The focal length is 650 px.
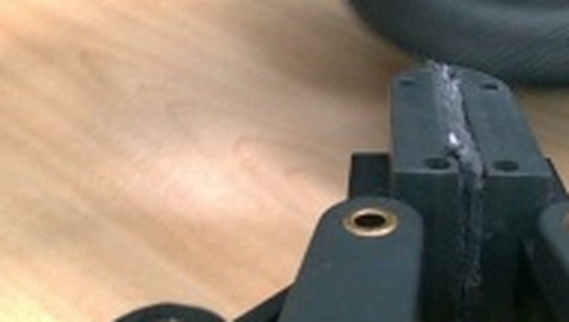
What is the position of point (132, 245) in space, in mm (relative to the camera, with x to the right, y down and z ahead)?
(-41, 23, 191)

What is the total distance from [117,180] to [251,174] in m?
0.040

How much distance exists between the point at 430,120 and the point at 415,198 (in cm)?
1.6

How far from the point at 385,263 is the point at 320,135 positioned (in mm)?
157

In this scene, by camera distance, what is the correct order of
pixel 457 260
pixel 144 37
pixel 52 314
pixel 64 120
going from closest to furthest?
pixel 457 260
pixel 52 314
pixel 64 120
pixel 144 37

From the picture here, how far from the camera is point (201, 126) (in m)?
0.225

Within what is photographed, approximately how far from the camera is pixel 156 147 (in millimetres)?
217

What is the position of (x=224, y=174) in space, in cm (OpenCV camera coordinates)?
(-1.8, 0.4, 21.0)

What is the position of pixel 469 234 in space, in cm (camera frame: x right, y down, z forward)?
(2.4, 0.9, 8.1)

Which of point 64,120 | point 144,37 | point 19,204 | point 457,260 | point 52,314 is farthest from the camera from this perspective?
point 144,37

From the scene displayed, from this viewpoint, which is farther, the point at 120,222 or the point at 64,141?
the point at 64,141

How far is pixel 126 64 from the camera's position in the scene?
24.7 centimetres

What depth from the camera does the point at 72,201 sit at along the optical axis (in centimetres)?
20.2

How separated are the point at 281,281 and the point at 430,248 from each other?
10.5cm

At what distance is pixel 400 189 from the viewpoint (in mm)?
81

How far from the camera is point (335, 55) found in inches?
9.99

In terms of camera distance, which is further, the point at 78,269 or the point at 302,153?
the point at 302,153

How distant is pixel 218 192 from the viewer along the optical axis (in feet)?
0.671

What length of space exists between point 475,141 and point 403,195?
0.046ft

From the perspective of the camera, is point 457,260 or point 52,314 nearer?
point 457,260

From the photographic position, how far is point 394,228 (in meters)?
0.072

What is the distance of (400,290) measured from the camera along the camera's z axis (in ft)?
0.203
